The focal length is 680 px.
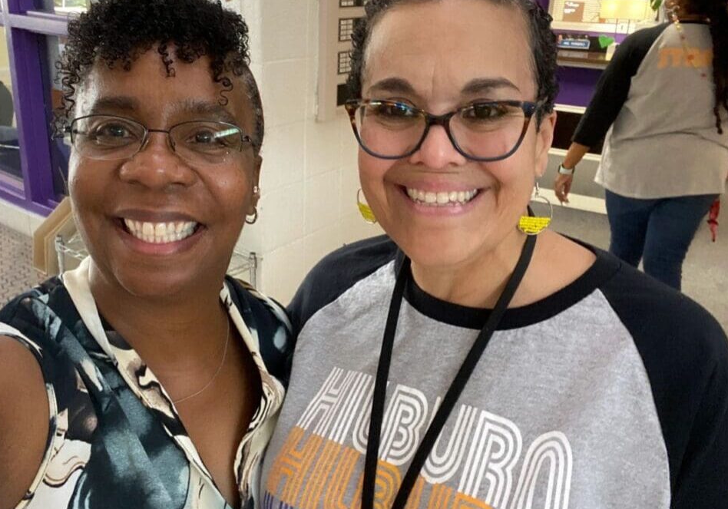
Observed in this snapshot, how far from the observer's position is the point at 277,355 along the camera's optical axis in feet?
4.37

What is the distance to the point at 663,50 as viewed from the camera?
2856 mm

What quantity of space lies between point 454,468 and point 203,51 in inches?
28.8

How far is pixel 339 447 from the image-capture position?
3.60 feet

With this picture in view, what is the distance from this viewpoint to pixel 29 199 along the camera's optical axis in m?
3.70

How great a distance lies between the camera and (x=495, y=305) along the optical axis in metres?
1.06

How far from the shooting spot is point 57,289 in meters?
1.04

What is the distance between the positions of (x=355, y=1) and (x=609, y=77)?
3.89 ft

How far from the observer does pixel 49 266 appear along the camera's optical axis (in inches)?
102

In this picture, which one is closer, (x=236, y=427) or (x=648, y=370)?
(x=648, y=370)

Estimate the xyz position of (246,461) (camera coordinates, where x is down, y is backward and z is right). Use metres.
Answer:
(0.36, -1.17, -0.20)

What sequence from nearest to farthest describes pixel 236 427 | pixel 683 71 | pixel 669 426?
pixel 669 426 < pixel 236 427 < pixel 683 71

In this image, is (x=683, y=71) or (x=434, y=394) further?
(x=683, y=71)

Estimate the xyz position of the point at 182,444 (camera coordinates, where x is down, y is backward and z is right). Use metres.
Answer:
(0.28, -1.01, -0.27)

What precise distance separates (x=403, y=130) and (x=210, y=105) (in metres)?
0.30

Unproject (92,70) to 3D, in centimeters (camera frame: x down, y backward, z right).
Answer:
(-28, -103, -41)

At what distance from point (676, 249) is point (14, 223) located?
346 cm

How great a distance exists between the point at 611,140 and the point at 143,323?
2.68 m

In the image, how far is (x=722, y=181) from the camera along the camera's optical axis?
303 centimetres

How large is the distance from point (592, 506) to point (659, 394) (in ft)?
0.60

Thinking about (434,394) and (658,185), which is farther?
(658,185)

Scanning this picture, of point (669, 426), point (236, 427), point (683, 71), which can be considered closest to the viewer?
point (669, 426)

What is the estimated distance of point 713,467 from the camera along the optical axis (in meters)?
0.95
